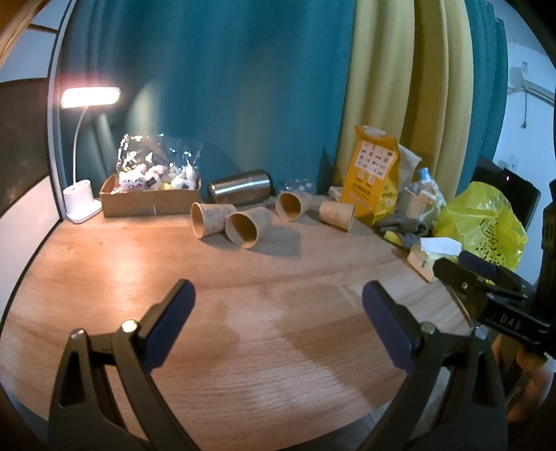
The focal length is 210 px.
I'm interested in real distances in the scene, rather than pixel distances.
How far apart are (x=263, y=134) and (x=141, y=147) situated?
1.067ft

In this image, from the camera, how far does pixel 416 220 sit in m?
0.449

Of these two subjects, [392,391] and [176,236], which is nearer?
[392,391]

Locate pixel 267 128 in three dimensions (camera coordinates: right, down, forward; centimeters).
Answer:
(-2.8, -26.7, 54.6)

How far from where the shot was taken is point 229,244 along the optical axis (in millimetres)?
406

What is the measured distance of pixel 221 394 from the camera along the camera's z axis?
17.2 cm

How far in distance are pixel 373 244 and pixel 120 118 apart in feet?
2.298

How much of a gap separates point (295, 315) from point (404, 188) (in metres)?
0.496

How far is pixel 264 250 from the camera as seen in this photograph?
40.9cm

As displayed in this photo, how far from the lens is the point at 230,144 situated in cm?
54.0

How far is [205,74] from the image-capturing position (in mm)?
407

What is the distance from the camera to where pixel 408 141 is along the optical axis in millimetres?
666

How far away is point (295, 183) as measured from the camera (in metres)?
0.615

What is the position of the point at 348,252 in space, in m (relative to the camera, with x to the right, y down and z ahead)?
(0.153, 0.057, 0.443)

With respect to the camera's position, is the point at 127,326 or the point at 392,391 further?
the point at 392,391

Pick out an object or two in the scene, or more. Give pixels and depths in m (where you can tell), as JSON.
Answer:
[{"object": "steel tumbler", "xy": [241, 189], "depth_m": 0.513}, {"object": "lit desk lamp", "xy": [90, 97]}, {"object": "wooden table", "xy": [243, 312], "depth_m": 0.280}, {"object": "orange bag", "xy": [374, 173], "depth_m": 0.514}]

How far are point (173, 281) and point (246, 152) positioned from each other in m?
0.403
